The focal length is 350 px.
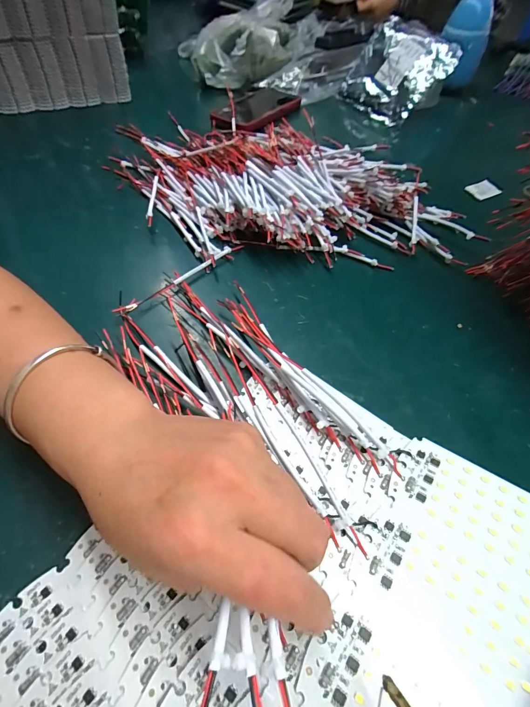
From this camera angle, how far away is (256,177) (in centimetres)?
37.4

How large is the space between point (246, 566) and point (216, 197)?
14.29 inches

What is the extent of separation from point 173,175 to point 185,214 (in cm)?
8.2

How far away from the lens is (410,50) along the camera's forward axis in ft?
1.885

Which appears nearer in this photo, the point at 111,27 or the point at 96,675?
the point at 96,675

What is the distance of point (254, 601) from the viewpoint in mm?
126

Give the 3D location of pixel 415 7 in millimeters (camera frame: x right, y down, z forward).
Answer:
(302, -697, 701)

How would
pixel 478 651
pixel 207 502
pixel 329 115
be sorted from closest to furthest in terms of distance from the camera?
pixel 207 502 → pixel 478 651 → pixel 329 115

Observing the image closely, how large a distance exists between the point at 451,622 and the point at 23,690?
0.203 metres

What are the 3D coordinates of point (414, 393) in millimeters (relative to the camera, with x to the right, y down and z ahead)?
(121, 32, 281)

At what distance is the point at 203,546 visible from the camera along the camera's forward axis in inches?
4.80

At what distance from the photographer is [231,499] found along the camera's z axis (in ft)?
0.435

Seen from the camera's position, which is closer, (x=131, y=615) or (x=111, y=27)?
(x=131, y=615)

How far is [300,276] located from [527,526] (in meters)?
0.265

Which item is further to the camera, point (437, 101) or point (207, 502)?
point (437, 101)

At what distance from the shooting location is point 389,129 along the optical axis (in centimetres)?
59.0

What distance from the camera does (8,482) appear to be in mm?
223

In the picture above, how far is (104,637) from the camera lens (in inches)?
6.91

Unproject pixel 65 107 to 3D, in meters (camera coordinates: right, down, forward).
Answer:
(-0.318, -0.392, 0.555)

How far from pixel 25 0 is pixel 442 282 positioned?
640 mm

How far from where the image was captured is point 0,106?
0.518 metres

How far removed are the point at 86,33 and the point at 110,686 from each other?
73.7 centimetres

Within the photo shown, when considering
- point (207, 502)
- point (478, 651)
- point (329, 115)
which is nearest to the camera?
point (207, 502)
